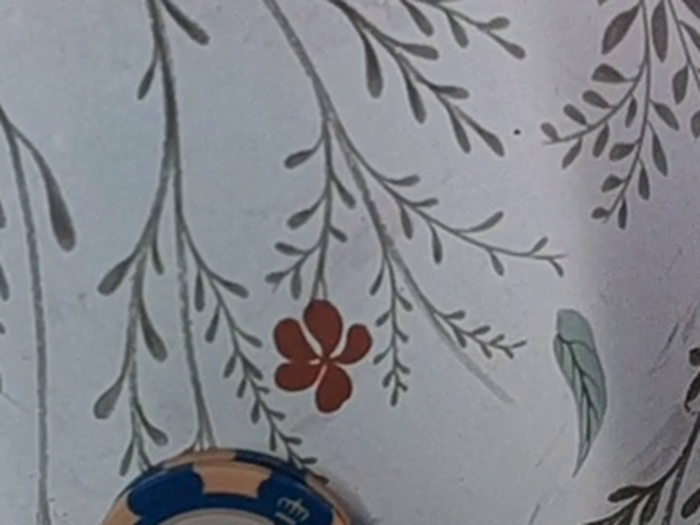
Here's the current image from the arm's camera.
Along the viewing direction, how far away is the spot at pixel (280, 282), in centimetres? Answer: 9.0 cm
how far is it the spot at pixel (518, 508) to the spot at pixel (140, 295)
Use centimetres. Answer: 6.4 cm
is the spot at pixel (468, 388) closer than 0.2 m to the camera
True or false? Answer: true
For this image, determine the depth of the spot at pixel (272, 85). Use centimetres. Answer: 8.8 cm
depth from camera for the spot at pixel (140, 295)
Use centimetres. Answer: 8.8 cm
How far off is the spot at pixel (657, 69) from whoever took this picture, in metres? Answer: 0.093 m
